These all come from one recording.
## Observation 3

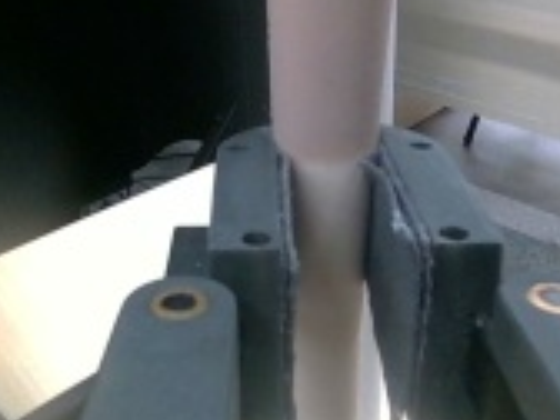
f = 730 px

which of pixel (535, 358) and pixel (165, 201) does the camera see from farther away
pixel (165, 201)
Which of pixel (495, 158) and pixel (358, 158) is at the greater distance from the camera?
pixel (495, 158)
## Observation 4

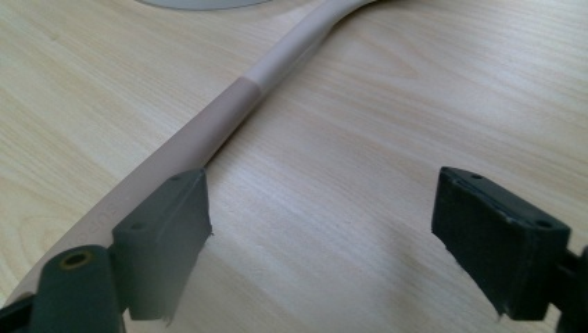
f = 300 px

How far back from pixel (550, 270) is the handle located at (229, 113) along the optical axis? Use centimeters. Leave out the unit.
7.9
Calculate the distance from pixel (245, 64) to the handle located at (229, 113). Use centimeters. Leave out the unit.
4.6
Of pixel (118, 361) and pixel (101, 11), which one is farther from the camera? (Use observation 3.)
pixel (101, 11)
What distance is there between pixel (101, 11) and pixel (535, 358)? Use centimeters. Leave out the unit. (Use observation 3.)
157.0
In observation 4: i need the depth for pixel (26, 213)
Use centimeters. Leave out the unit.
13.3
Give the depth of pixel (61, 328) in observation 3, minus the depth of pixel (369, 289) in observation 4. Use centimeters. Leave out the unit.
39.9
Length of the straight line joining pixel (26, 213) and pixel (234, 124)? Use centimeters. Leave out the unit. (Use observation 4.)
10.0
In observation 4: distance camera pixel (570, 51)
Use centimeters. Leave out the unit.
16.7
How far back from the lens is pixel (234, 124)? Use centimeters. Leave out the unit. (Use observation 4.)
14.4
